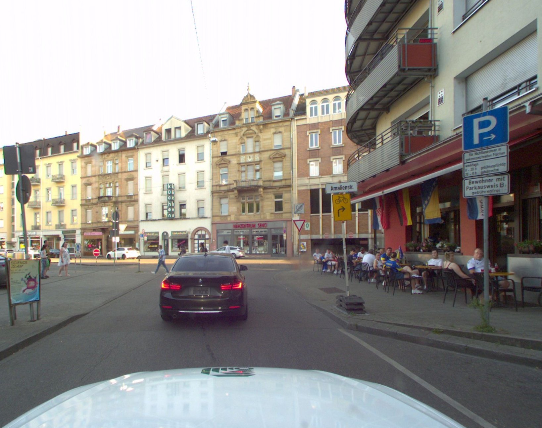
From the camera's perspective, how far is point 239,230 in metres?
41.3

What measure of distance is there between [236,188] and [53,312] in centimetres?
3430

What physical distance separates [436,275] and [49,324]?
1059 centimetres

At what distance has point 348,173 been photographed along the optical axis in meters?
15.1

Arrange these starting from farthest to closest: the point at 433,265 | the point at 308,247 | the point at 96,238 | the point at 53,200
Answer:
the point at 53,200 → the point at 96,238 → the point at 308,247 → the point at 433,265

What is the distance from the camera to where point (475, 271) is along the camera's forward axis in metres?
7.74

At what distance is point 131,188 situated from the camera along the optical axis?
45996 millimetres

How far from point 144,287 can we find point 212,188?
31351mm

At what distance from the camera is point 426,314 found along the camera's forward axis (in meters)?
6.96

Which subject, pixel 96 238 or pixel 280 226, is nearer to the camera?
pixel 280 226

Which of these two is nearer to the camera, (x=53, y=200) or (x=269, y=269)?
(x=269, y=269)

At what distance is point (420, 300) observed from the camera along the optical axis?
8.63 metres

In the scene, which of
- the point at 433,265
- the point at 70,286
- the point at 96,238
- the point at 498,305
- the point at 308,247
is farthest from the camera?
the point at 96,238

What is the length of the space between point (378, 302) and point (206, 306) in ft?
16.2

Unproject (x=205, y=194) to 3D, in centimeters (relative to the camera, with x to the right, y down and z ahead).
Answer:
(-898, -261, 4273)

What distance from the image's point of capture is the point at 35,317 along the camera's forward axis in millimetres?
5878

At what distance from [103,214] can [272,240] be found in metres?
26.3

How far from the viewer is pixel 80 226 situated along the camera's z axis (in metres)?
47.7

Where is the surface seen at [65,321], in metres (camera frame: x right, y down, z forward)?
(-4.28, 2.18, 5.95)

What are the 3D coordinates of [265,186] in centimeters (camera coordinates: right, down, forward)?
(-96, -327, 4072)

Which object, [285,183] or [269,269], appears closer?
[269,269]

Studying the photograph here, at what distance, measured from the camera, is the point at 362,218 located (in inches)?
1497

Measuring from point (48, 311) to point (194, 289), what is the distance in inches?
163
